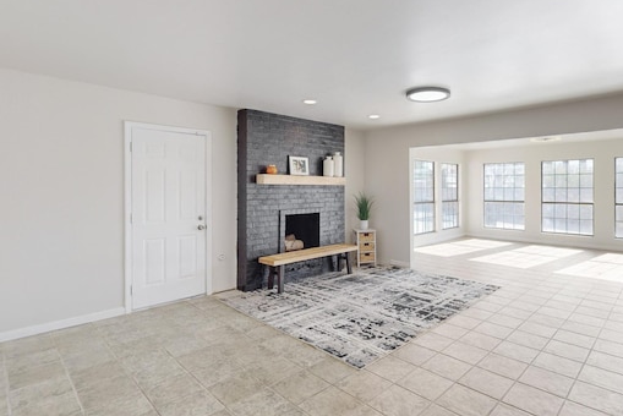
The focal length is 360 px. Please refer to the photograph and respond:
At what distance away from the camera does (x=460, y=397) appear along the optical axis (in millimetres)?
2457

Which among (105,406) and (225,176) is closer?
(105,406)

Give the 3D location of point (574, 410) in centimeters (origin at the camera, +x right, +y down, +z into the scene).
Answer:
(165, 127, 231)

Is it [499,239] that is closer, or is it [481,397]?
[481,397]

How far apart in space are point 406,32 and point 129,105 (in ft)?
10.2

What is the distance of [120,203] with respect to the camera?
3959 mm

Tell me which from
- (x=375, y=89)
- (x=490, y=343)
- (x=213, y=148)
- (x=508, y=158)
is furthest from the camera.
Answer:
(x=508, y=158)

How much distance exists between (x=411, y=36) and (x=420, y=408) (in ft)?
8.24

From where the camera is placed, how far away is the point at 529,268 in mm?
6032

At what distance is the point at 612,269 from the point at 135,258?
282 inches

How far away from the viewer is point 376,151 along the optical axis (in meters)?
6.59

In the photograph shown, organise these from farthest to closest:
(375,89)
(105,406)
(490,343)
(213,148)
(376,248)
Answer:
(376,248) → (213,148) → (375,89) → (490,343) → (105,406)

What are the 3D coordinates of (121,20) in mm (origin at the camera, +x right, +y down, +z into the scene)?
(-1241, -1231, 2262)

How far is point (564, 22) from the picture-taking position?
2.26 m

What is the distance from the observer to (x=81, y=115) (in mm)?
3624

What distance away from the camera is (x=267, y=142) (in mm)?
5081

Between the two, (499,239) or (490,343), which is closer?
(490,343)

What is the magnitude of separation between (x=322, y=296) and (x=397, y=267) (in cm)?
212

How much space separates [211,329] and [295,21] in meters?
2.90

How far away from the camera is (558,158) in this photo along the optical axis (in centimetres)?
800

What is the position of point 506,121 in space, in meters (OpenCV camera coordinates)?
(2.72, -1.22, 4.90)

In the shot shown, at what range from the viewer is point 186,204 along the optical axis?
4505 mm

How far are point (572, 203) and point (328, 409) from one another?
8200 mm
